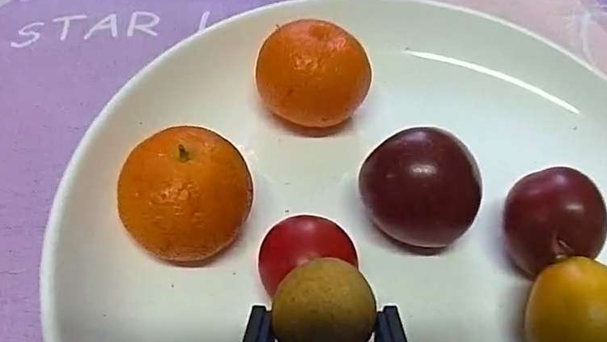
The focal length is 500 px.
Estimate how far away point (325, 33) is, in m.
0.19
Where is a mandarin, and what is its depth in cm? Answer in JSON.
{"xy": [183, 184], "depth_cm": 14.3}
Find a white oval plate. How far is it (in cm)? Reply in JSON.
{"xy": [129, 323], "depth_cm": 14.2}
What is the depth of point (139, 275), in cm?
15.5
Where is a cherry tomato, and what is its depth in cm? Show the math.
Position in the image: (299, 239)
Opposite edges: (258, 264), (346, 233)
Size in pixels = √((346 - 258)² + (264 - 233)²) = 93 px
Physical size ≈ 2.7 cm
Depth = focal length × physical size / size in pixels = 500 × 2.7 / 93 = 14.5 cm
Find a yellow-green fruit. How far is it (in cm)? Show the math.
Position in the image: (322, 309)
Opposite edges: (271, 310), (375, 310)
Size in pixels = 375 - 271 = 104 px
Physical size ≈ 2.4 cm
Depth = focal length × physical size / size in pixels = 500 × 2.4 / 104 = 11.5 cm
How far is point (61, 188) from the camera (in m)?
0.14
